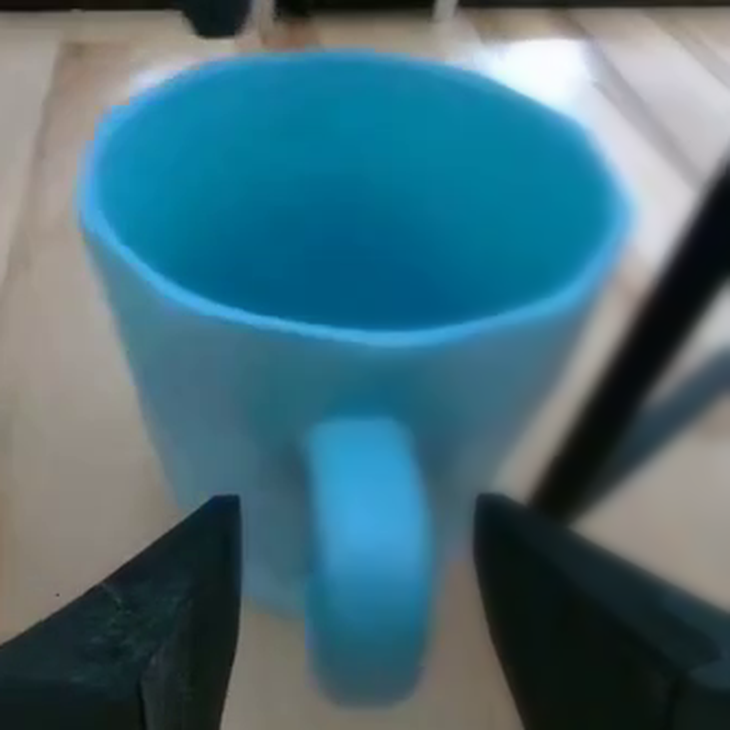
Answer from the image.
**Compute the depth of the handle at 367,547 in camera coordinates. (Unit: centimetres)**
Its depth is about 8.6 cm.

